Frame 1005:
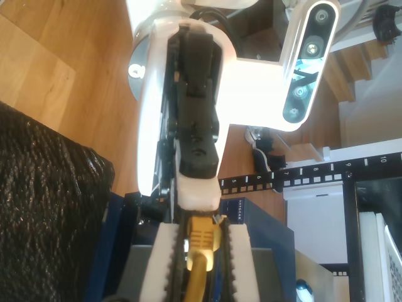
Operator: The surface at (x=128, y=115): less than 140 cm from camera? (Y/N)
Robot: N.
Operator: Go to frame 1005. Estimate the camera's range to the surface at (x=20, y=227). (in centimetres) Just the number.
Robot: 51.1
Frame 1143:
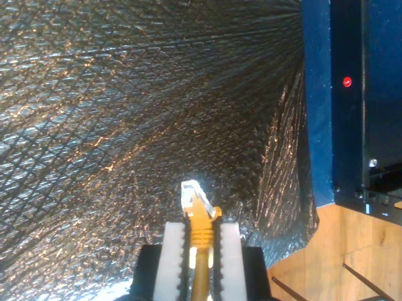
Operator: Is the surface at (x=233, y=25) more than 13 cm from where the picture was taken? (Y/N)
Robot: Y.
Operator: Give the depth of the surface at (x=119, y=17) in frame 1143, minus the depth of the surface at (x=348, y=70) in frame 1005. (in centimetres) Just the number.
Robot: -385.8
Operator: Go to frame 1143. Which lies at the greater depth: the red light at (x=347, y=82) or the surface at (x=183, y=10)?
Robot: red light at (x=347, y=82)
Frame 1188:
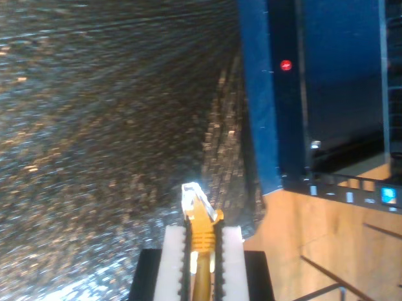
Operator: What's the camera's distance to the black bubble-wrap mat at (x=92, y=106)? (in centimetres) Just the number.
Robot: 28.8
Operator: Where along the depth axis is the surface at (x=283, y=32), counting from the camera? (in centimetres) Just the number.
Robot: 42.0
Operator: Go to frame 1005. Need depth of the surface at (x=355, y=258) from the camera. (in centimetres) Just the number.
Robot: 50.0
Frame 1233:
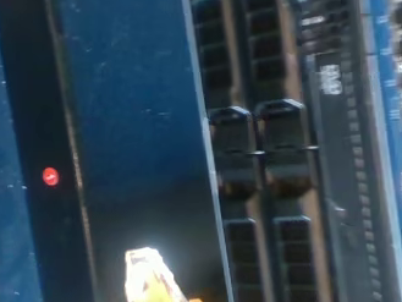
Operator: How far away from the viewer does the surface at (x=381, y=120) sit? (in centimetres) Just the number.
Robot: 34.2
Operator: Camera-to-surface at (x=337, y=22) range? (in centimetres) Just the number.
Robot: 33.9
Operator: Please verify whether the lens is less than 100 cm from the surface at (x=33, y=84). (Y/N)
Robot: Y.
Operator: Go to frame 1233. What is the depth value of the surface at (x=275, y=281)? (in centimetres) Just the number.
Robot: 36.5
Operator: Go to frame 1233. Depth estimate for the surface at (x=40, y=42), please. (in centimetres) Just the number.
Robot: 43.2
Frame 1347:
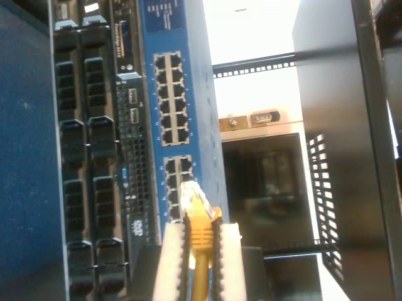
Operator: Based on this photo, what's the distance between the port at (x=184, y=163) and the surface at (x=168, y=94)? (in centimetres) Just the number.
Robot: 6.7
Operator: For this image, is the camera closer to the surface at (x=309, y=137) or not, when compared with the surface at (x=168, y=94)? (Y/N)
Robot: N.
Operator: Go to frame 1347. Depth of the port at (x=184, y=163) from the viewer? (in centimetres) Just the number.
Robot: 35.3
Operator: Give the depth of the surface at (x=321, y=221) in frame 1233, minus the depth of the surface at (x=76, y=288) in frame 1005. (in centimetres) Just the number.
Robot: -23.0
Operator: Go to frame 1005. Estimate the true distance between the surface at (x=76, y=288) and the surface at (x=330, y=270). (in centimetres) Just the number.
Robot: 74.0
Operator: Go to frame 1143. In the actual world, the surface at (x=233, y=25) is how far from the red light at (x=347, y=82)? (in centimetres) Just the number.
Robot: 16.5
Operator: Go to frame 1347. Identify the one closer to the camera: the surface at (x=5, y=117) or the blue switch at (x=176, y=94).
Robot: blue switch at (x=176, y=94)
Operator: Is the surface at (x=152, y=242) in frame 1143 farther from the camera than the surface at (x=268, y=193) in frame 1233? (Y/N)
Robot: N.
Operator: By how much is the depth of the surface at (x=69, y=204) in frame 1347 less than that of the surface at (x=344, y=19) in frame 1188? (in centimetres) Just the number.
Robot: 16.4
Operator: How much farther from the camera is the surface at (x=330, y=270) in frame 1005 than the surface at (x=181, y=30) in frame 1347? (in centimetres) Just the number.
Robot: 70.7
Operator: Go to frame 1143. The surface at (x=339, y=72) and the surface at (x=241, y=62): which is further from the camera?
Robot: surface at (x=339, y=72)
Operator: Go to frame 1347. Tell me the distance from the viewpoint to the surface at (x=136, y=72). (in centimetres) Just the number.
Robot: 35.0
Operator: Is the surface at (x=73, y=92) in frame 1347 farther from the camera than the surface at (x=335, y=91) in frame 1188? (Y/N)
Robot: N.
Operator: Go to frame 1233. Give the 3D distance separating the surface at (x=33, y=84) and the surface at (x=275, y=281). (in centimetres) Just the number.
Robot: 18.5
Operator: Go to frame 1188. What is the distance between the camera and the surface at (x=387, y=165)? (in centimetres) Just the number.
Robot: 35.3
